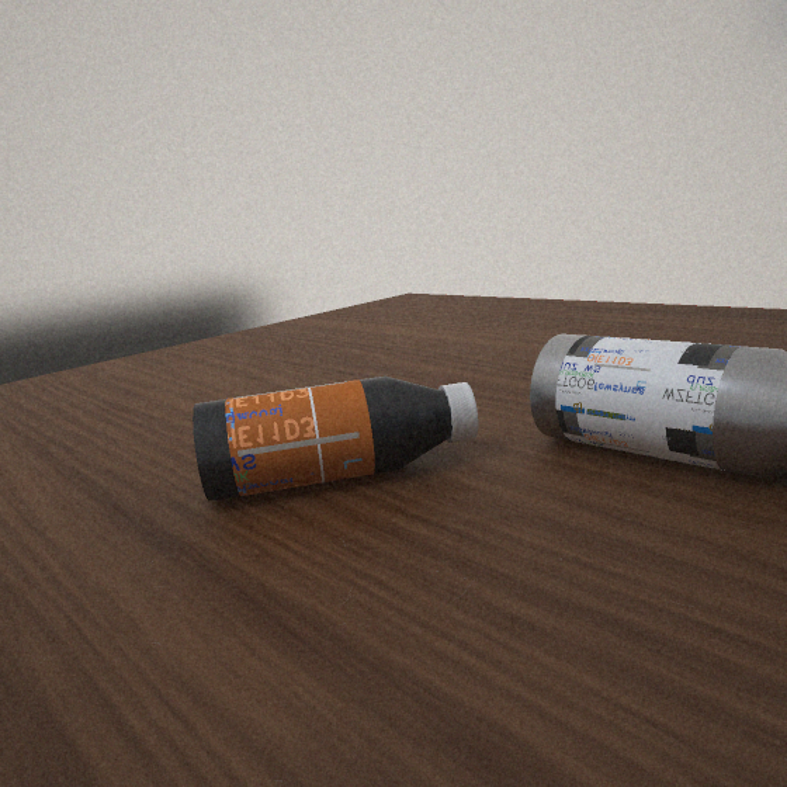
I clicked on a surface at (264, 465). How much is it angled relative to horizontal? 82°.
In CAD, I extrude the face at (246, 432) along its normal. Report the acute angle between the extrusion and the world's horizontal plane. 33°.
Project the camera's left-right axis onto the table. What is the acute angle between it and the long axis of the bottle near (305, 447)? 11°.
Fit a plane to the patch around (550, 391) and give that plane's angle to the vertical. 12°.
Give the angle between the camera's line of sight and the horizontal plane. 16°.
